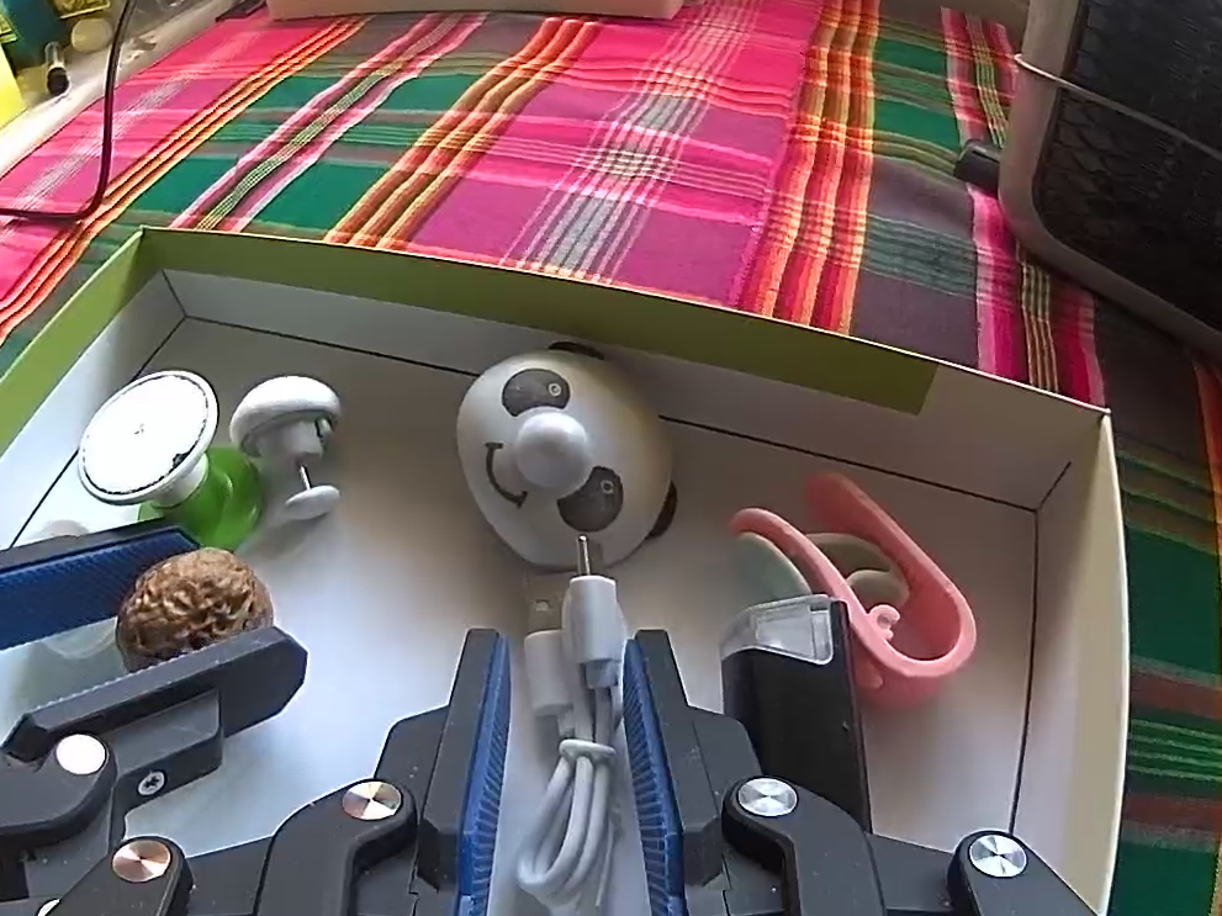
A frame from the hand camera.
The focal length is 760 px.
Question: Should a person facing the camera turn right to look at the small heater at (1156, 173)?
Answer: no

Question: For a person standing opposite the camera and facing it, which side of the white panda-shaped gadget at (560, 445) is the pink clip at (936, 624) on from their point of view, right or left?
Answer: left

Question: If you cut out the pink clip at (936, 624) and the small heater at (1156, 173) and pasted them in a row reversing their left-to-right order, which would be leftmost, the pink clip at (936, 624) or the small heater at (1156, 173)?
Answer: the small heater

